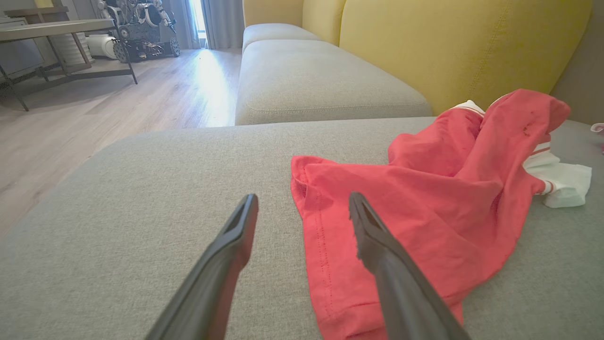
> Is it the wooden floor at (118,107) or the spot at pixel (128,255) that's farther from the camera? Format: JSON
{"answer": "wooden floor at (118,107)"}
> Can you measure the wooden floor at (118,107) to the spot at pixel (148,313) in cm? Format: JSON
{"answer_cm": 175.8}
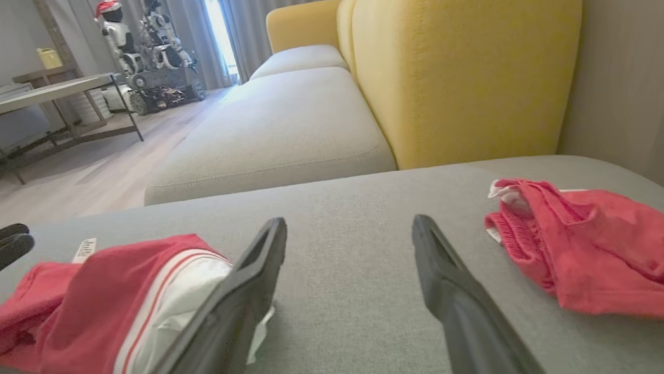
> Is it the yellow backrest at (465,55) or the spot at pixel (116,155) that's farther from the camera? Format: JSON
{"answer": "spot at pixel (116,155)"}
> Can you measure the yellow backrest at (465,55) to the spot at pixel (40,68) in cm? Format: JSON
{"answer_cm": 363.8}
